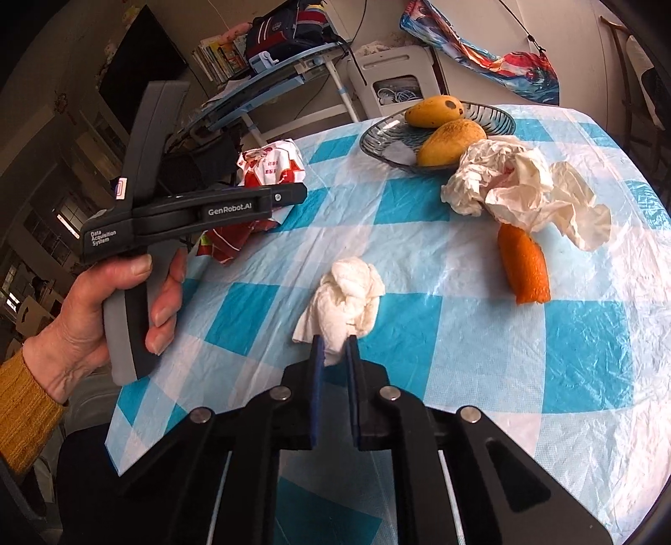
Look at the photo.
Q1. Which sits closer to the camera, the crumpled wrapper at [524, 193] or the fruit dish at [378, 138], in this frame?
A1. The crumpled wrapper.

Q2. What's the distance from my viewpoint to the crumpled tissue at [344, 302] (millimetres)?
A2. 128 millimetres.

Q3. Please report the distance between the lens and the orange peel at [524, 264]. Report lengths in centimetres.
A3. 9.5 centimetres.

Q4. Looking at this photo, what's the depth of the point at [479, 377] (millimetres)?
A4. 94 millimetres.

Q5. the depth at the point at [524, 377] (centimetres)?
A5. 8.3 centimetres.

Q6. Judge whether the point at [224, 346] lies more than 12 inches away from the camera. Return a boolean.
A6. False

